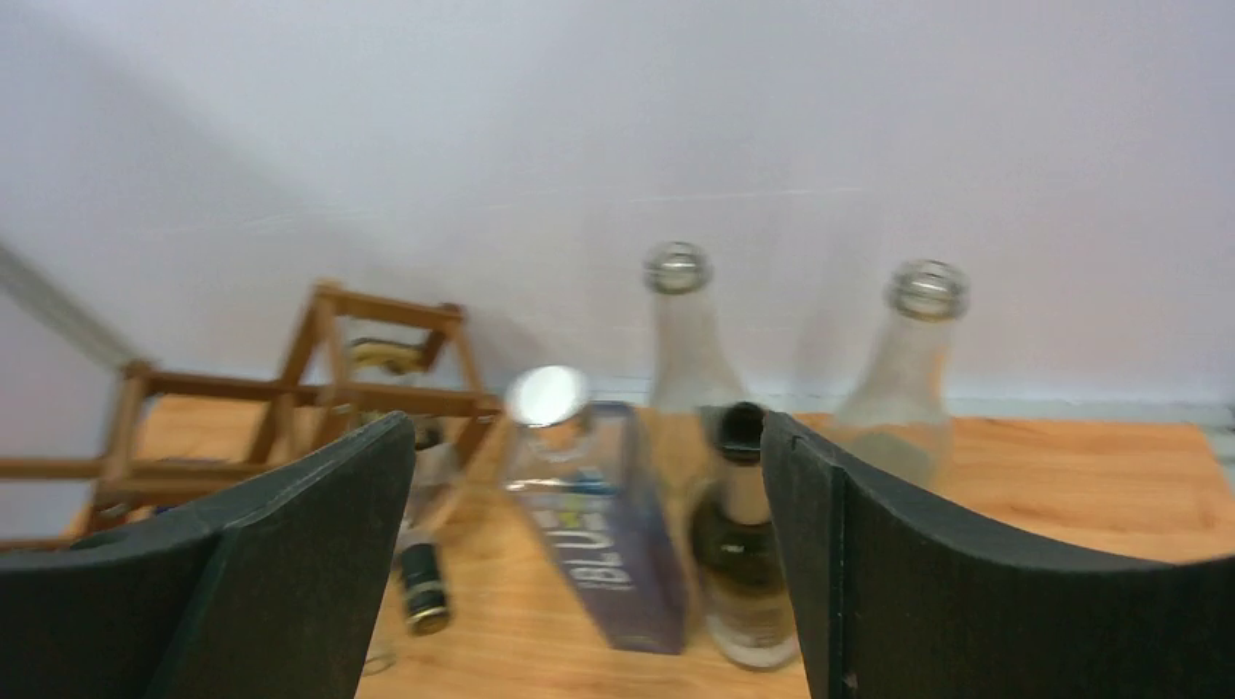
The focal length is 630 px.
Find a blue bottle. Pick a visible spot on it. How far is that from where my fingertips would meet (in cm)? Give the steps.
Where the fingertips would meet: at (586, 428), depth ≈ 14.9 cm
Blue bottle: at (580, 479), depth ≈ 28.6 cm
Ahead = object depth - fingertip depth = 28.6 - 14.9 = 13.7 cm
Right of the fingertips ≈ -0.8 cm
Down from the fingertips ≈ 4.2 cm
Distance = √(ahead² + right² + down²) = √(13.7² + (-0.8)² + 4.2²) = 14.4 cm
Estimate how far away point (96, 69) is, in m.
0.469
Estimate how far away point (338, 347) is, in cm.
44.4
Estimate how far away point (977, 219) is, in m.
0.441
